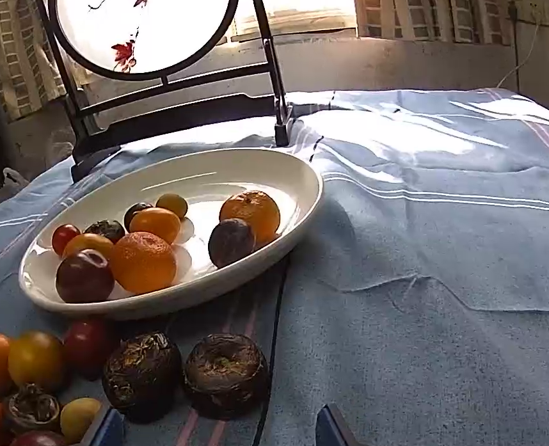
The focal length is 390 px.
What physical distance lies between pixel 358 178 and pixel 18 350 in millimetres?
323

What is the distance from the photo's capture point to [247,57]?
123.0 centimetres

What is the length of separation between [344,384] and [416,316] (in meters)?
0.06

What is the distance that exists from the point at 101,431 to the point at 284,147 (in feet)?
1.56

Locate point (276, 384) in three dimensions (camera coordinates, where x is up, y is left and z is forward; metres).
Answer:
(-0.075, -0.002, 0.173)

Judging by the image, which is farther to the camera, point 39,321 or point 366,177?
point 366,177

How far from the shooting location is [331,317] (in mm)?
207

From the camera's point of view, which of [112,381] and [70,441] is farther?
[112,381]

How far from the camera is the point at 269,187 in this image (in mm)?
361

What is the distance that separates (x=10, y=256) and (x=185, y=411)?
1.089 feet

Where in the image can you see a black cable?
[256,440]

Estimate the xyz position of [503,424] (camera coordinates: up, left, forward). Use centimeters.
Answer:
(-7.5, -9.9, 12.8)

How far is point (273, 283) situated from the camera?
0.24 metres

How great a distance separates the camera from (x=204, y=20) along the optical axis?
0.54 m

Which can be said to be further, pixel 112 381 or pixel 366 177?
pixel 366 177

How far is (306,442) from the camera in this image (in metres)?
0.13

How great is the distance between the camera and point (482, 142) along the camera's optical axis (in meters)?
0.45

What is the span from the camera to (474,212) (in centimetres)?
30.0

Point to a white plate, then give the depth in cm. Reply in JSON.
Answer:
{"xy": [285, 176], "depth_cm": 35.5}
